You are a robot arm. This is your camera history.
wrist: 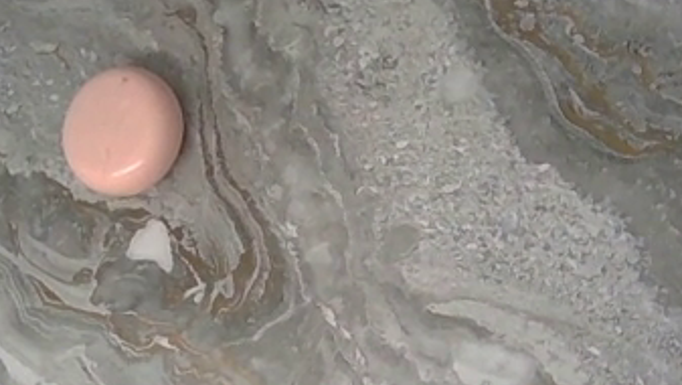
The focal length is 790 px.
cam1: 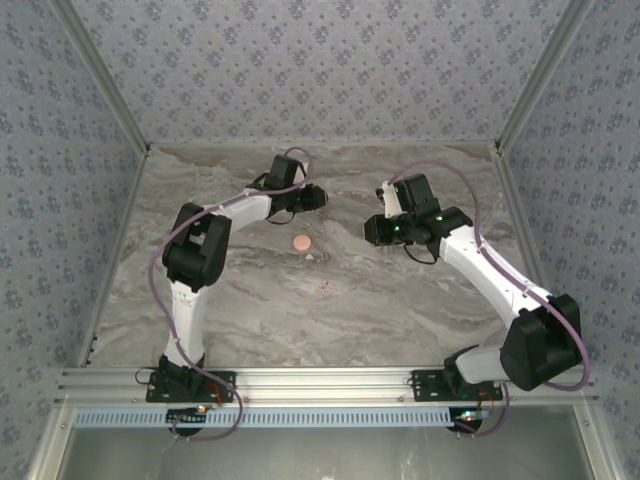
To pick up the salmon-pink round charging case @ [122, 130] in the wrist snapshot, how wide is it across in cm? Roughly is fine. 5
